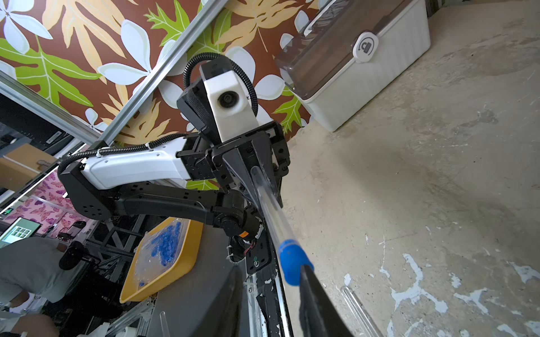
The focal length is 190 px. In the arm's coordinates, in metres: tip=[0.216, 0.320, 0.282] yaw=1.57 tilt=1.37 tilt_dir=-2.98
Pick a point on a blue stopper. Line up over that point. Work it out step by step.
Blue stopper: pixel (292, 262)
Where the gripper would land: (280, 281)
Gap right in the image ≈ 0.010 m
Gap up in the image ≈ 0.006 m
Image right, in the arm's axes = (cos(yaw), sin(yaw)) = (cos(1.57), sin(1.57)) = (0.001, 1.000)
Image up, in the arm's axes = (-sin(yaw), cos(yaw)) = (-1.000, 0.001)
Move = gap right × image right + gap up × image up = 0.010 × (0.001, 1.000) + 0.006 × (-1.000, 0.001) = (-0.006, 0.010) m
Target = tip + move = (0.216, 0.320) + (-0.006, 0.010) = (0.210, 0.330) m
Length of the move = √((-0.006)² + 0.010²) = 0.012 m
Lined up before the move (within 0.02 m)? 0.012 < 0.02, so yes
